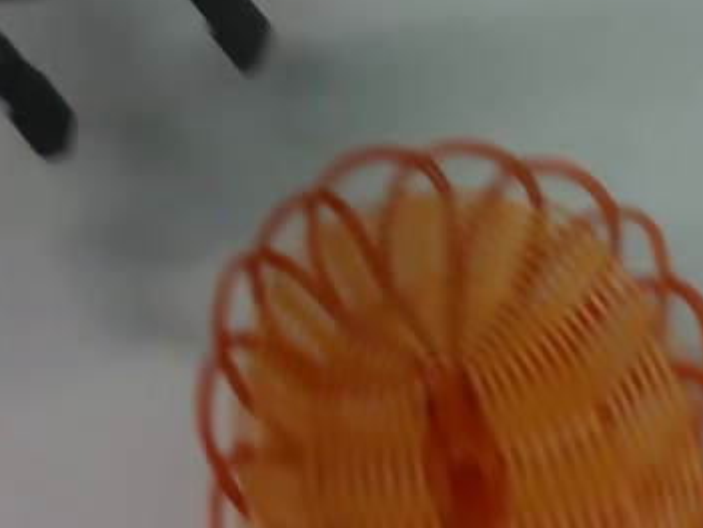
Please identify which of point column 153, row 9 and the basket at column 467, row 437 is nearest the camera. the basket at column 467, row 437
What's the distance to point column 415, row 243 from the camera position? 35.0 cm
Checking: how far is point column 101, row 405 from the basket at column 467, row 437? 10.4 cm
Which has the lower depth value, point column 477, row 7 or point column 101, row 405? point column 101, row 405
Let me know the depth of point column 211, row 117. 43.0 cm
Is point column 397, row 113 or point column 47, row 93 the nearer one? point column 47, row 93
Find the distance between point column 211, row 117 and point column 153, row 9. 6.9 cm
